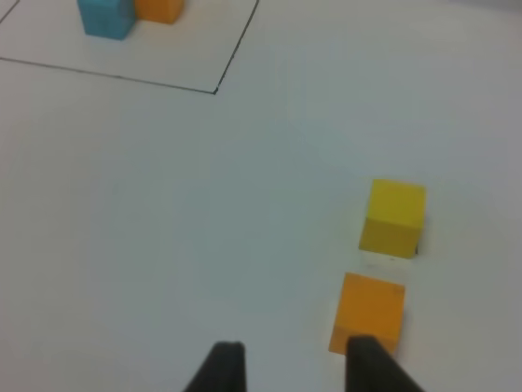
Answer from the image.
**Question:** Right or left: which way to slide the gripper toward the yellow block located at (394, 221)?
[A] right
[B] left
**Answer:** [A] right

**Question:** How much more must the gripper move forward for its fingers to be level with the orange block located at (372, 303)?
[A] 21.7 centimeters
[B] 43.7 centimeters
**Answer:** [A] 21.7 centimeters

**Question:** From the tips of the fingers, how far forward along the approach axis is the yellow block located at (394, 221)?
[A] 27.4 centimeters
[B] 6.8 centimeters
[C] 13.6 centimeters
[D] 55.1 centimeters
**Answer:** [A] 27.4 centimeters

